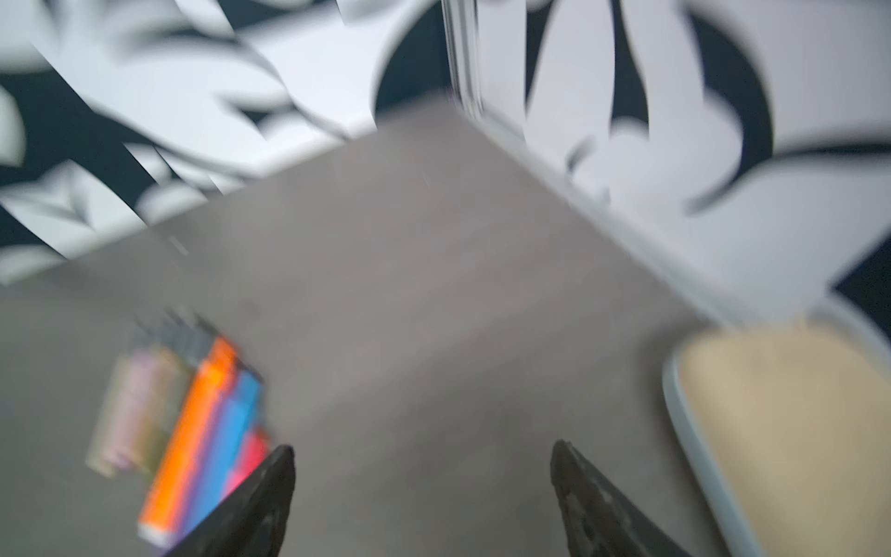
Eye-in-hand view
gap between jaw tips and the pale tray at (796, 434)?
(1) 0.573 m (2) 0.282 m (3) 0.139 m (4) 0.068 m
(3)

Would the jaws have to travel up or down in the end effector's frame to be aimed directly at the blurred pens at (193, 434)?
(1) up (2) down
(2)

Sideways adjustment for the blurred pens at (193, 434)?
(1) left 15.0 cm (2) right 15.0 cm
(1)

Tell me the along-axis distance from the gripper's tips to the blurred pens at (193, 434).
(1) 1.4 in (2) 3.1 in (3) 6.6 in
(2)

